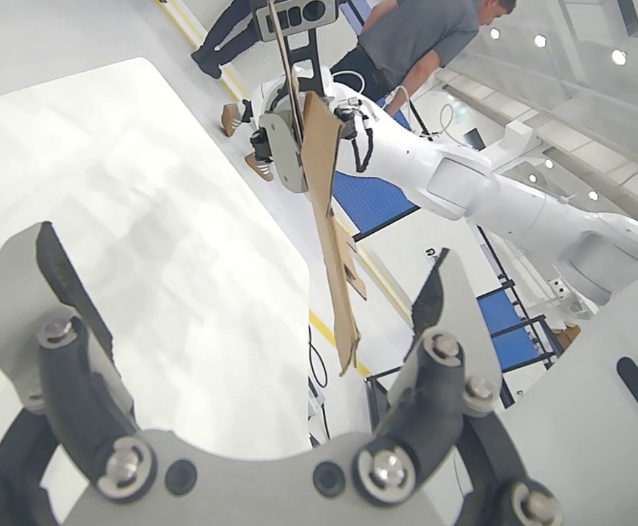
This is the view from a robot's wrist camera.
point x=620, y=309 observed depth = 46.0 centimeters
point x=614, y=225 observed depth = 56.4 centimeters
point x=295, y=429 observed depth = 53.3 centimeters
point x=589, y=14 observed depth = 363.1 centimeters
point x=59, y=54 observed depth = 121.3 centimeters
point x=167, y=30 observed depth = 228.1 centimeters
